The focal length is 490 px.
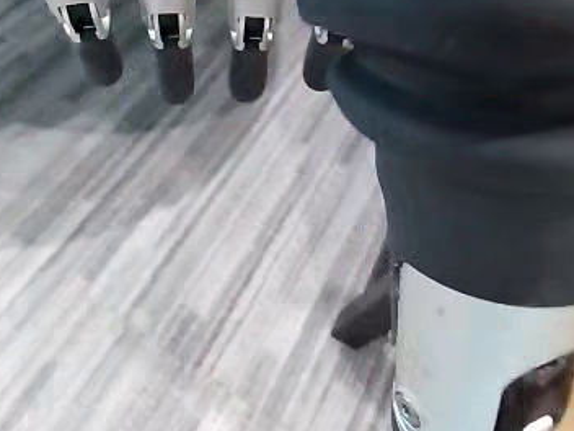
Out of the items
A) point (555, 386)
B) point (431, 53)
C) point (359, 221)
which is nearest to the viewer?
point (431, 53)

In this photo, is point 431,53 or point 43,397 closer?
point 431,53

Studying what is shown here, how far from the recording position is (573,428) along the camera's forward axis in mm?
509

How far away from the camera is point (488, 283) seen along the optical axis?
0.333ft

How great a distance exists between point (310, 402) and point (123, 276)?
26.5 centimetres

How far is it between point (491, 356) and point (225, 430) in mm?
477

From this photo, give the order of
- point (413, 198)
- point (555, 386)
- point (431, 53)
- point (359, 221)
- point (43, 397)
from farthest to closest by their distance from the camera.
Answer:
point (359, 221)
point (43, 397)
point (555, 386)
point (413, 198)
point (431, 53)

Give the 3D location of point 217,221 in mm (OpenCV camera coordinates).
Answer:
(-93, 8, 653)

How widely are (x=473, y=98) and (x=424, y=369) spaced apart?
0.08 meters

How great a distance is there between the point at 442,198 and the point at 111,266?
55.9 centimetres

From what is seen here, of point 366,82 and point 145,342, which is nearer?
point 366,82

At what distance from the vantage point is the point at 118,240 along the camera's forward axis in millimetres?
609

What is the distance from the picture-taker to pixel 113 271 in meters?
0.59

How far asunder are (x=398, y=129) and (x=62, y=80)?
0.74 meters

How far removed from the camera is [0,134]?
0.65m

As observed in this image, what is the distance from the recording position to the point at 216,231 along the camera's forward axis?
0.65 m

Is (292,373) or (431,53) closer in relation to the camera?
(431,53)

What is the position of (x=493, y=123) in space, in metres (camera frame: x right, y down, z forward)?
(0.030, -0.014, 0.078)

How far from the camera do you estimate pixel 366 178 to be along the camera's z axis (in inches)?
29.13

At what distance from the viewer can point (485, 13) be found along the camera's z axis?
63 mm

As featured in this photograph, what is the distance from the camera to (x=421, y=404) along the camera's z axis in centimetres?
13.6

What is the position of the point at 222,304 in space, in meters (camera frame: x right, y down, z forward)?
(-0.079, 0.109, 0.599)

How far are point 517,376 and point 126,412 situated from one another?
0.49m
